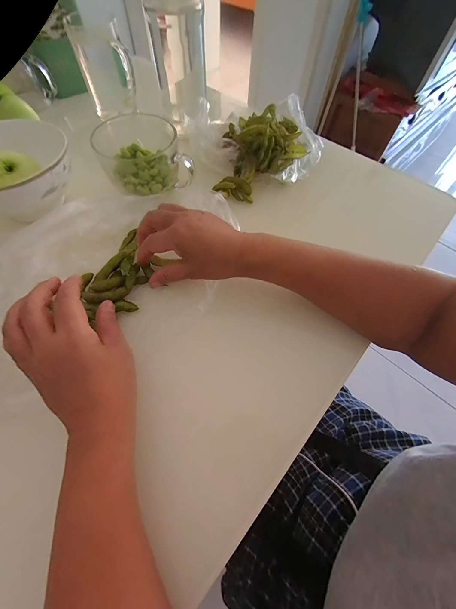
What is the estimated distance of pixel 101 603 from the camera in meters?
0.143

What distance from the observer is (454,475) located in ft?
0.676

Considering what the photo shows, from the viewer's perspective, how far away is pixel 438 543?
20.0 cm

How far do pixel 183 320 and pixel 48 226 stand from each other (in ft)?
0.649

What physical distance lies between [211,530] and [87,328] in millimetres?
226

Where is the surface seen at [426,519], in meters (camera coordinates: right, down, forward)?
(0.164, 0.178, 0.215)

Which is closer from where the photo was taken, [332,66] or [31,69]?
[31,69]

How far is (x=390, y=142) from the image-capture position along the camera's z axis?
164.2cm

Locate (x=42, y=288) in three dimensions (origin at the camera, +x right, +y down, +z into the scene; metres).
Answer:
(-0.155, -0.013, 0.217)

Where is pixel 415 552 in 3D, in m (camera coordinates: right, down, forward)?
(0.152, 0.200, 0.209)

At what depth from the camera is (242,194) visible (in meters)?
0.385

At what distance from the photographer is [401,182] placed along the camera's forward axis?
1.477 feet

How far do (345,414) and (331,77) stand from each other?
5.850 ft

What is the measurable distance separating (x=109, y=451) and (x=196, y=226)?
203 mm

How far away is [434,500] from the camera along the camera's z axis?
0.703 ft

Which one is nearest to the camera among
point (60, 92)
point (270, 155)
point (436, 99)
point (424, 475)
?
point (424, 475)

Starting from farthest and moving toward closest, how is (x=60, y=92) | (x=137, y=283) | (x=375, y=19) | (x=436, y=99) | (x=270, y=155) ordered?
(x=436, y=99) > (x=375, y=19) > (x=60, y=92) > (x=270, y=155) > (x=137, y=283)

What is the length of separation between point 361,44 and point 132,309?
186.4cm

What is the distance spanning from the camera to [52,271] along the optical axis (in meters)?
0.300

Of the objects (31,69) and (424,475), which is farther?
(31,69)

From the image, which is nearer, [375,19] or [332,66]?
[375,19]

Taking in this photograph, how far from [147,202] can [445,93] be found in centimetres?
263.7

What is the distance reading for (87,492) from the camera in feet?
0.546
